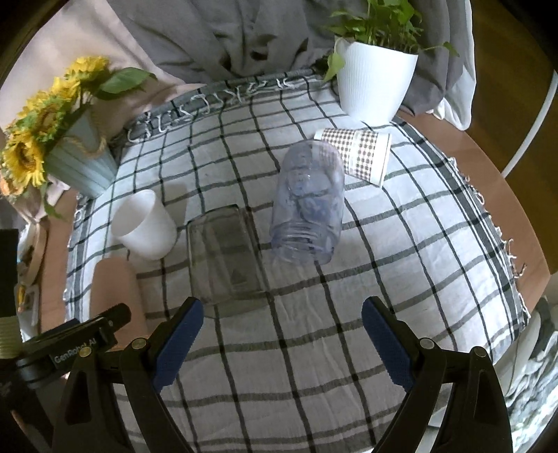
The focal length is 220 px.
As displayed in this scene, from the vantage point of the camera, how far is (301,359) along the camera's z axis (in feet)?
0.579

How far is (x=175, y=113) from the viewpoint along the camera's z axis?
356 mm

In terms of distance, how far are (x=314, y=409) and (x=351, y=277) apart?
13.8 cm

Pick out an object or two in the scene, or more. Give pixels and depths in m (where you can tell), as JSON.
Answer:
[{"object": "checked paper cup", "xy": [355, 155], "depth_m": 0.220}, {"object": "square smoky clear cup", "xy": [223, 254]}, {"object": "green plant", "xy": [375, 80], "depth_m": 0.234}, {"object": "clear bluish cup", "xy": [309, 206]}]

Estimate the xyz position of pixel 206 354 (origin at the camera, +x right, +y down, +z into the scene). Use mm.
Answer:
(-75, 115, 184)

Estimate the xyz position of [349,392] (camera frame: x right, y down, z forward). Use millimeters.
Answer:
(64, 143, 157)

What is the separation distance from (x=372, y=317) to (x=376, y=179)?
184 mm

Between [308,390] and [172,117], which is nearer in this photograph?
[308,390]

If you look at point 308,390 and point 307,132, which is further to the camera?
point 307,132

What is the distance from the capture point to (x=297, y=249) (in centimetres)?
18.7

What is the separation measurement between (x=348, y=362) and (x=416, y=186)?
0.791 feet

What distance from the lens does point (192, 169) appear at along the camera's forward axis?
297mm

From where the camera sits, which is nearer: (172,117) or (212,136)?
(212,136)

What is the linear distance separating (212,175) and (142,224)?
13.8cm

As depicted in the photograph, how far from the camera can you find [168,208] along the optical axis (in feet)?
0.878

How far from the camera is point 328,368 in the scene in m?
0.170

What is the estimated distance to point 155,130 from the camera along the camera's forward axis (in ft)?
1.192

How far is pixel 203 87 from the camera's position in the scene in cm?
34.7
